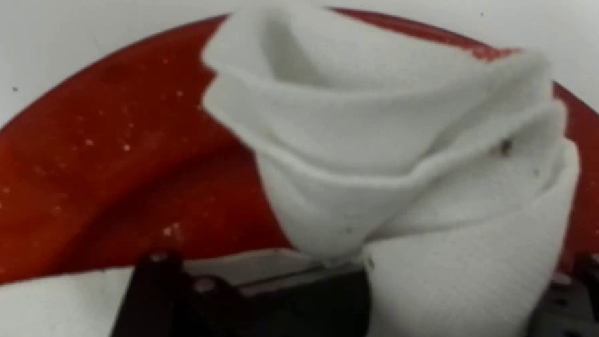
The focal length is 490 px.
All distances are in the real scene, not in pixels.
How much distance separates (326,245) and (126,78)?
0.07 meters

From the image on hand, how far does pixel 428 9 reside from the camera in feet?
0.59

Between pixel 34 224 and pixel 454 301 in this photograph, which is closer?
pixel 454 301

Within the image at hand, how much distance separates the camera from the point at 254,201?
0.15 meters

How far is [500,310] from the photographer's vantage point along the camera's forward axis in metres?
0.11

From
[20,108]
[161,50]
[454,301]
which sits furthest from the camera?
[20,108]

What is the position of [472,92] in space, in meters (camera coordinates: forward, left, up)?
(0.121, -0.041, 0.018)

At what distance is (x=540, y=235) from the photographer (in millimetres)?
116

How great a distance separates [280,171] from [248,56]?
0.03 meters

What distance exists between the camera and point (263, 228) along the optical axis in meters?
0.15

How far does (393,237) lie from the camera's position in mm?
127

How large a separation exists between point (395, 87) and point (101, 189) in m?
0.09

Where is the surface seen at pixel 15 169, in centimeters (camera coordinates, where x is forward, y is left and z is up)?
(13.3, 7.9, 0.0)

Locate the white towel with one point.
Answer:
(394, 134)

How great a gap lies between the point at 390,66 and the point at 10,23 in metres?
0.13

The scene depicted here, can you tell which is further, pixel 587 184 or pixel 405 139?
pixel 587 184

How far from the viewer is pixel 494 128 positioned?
12.2cm

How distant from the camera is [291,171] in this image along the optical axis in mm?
128
